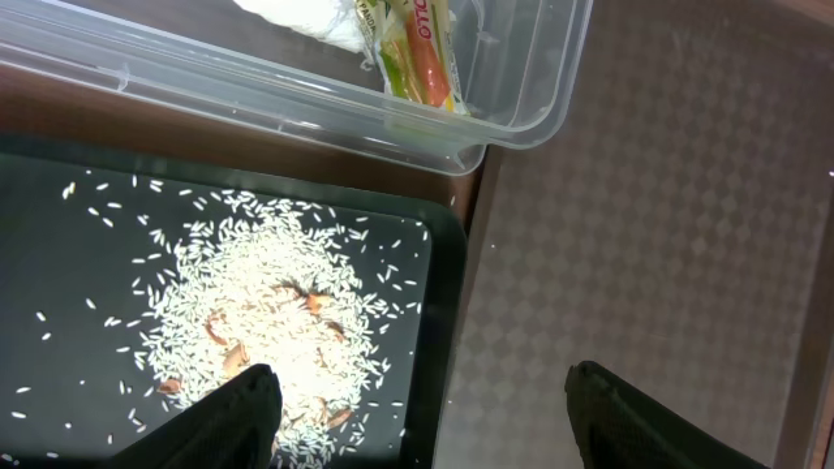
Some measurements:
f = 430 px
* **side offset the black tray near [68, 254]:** Left by 0.19 m
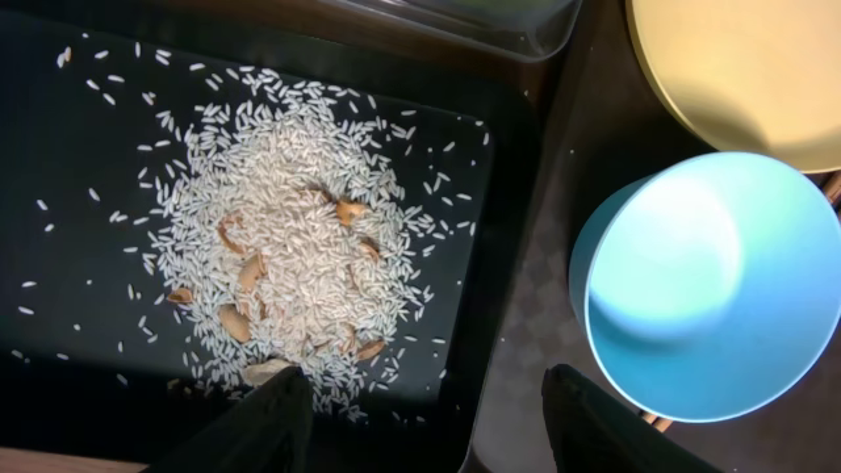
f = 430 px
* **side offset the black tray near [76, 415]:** Left by 0.16 m
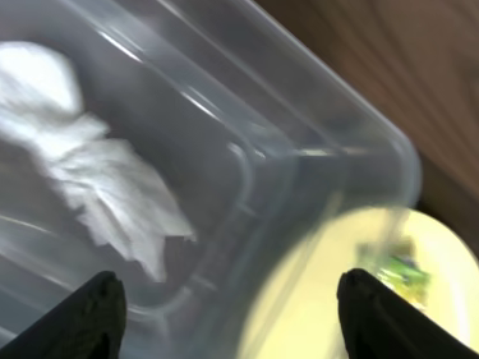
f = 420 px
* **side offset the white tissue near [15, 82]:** Left by 0.10 m
